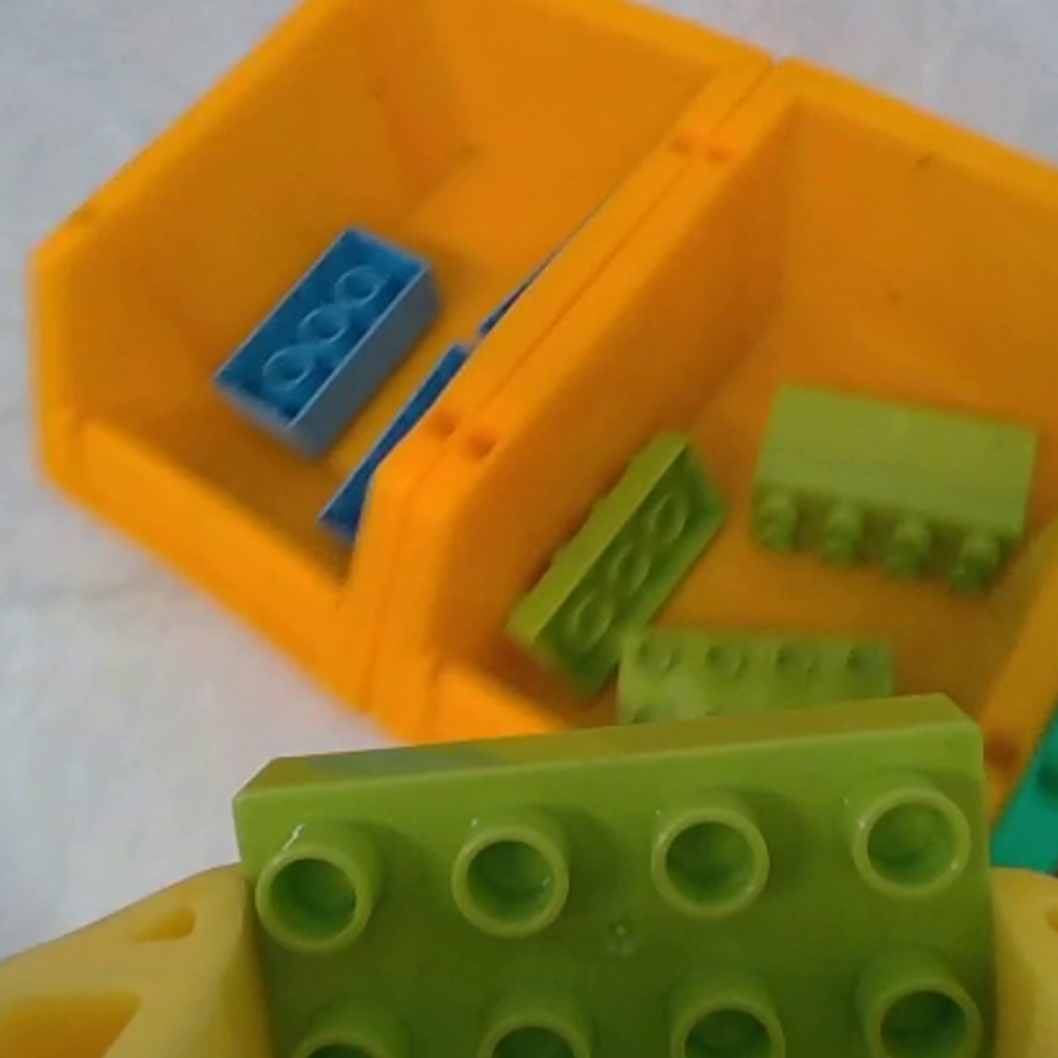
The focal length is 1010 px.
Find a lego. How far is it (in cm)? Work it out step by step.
Pixel: (729, 909)
Opposite edges: (261, 952), (986, 881)
Span in pixels = √((986 - 261)² + (952 - 881)²) = 728 px
True span ≈ 5.7 cm
Distance from the camera = focal length × true span / span in pixels = 1010 × 5.7 / 728 = 7.9 cm
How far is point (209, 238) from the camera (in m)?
0.265
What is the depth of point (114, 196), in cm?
24.2
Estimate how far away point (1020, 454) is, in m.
0.240
